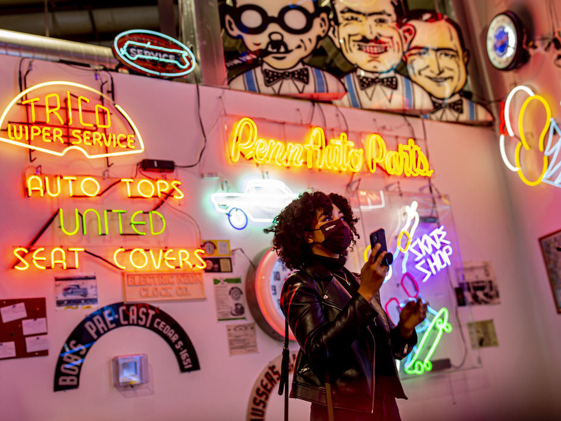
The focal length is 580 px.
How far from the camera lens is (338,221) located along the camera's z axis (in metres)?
2.78

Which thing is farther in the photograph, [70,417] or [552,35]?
[552,35]

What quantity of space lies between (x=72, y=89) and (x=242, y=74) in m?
1.70

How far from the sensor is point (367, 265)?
245 cm

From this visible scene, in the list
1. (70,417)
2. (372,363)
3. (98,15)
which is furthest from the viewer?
(98,15)

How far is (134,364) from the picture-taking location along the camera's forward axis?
166 inches

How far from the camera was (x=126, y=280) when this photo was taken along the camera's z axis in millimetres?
4385

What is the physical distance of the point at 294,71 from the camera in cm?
591

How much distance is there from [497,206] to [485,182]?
0.31 m

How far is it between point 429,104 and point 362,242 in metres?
2.00

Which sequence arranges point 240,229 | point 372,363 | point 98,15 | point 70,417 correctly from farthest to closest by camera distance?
point 98,15 → point 240,229 → point 70,417 → point 372,363

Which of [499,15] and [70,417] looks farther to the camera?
[499,15]

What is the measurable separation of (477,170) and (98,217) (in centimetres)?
433

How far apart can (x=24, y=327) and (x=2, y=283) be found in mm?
345

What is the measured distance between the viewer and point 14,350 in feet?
12.8

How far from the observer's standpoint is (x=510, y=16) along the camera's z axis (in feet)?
20.6

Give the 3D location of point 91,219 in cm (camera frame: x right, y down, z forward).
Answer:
(-146, 7, 441)

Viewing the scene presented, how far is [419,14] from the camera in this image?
6810 mm

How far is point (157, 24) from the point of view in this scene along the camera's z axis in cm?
856

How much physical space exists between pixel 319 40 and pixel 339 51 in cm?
30

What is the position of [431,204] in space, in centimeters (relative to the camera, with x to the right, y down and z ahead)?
(157, -6, 616)

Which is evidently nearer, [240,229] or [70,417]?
[70,417]

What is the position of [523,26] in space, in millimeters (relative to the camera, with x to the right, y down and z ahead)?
(2575, -1957, 6319)
